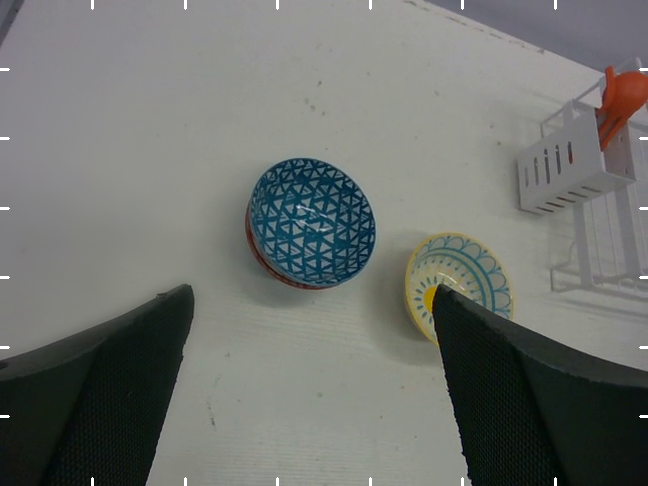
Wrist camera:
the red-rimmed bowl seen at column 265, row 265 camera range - 32.9 centimetres
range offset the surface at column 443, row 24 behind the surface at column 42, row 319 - 25.2 centimetres
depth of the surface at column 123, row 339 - 10.2 centimetres
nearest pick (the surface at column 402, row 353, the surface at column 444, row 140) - The surface at column 402, row 353
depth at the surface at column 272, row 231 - 36.8 centimetres
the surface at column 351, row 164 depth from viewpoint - 45.1 centimetres
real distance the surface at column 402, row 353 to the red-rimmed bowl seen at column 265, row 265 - 17.5 centimetres
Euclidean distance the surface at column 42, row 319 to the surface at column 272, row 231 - 20.2 centimetres
